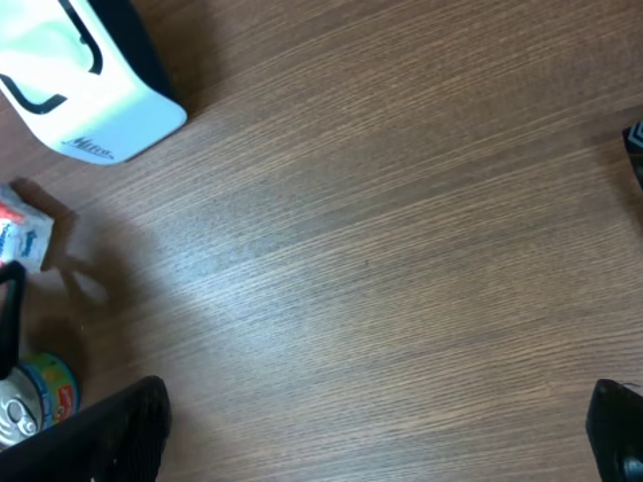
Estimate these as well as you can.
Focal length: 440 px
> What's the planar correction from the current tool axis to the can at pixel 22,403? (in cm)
Aligning the claw with the can at pixel 22,403 in the gripper frame takes 28.2 cm left and 18.7 cm down.
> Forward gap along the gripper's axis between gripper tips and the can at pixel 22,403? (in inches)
Projected onto the approach axis, the distance from the fingertips to the can at pixel 22,403 comes to 7.1 in.
